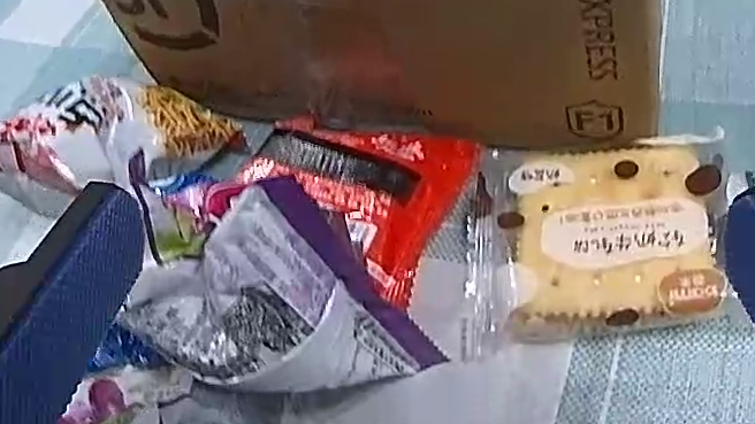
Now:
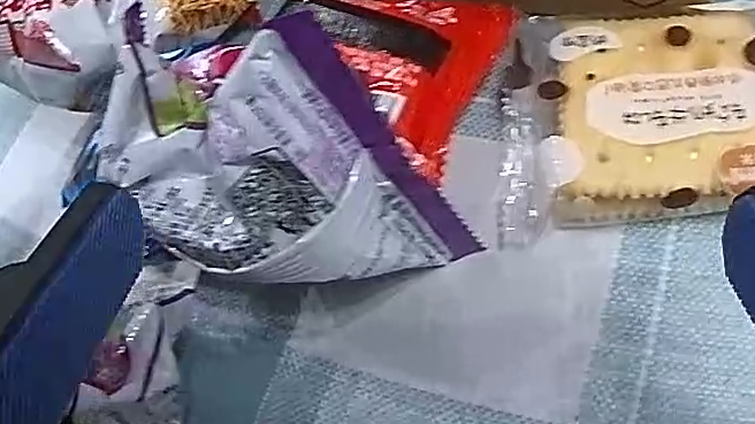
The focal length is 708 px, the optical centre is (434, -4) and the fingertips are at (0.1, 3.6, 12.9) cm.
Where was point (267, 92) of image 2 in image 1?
[255, 237]
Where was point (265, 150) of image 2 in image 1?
[253, 284]
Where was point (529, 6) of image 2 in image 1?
[492, 140]
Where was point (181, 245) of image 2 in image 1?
[179, 358]
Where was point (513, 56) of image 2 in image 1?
[476, 188]
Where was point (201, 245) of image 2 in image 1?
[198, 359]
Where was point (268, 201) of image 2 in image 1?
[256, 325]
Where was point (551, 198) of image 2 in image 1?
[508, 317]
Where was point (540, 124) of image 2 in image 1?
[499, 250]
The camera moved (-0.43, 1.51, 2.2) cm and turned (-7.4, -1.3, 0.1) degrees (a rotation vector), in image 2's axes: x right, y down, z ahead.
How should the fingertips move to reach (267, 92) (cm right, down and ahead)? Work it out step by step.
Match in image 1: (255, 237)
Lens distortion: too large to triangulate
Estimated depth ≈ 12.5 cm
Right of the camera = (x - centre x) · depth / focal length = (267 - 434) · 12.5 / 708 = -2.9 cm
Down from the camera = (y - centre y) · depth / focal length = (92 - (-4)) · 12.5 / 708 = 1.7 cm
From the fingertips = (right, down, depth) - fingertips = (-2.9, 1.7, 12.5) - (0.1, 3.6, 12.9) = (-3.0, -1.9, -0.4) cm
Would the fingertips close on that exact spot? no
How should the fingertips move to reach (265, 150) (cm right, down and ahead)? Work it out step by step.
Match in image 1: (253, 284)
Lens distortion: too large to triangulate
Estimated depth ≈ 12.8 cm
Right of the camera ≈ -3.2 cm
Down from the camera ≈ 2.9 cm
From the fingertips = (right, down, depth) - fingertips = (-3.2, 2.9, 12.8) - (0.1, 3.6, 12.9) = (-3.3, -0.7, -0.1) cm
Would the fingertips close on that exact spot? maybe
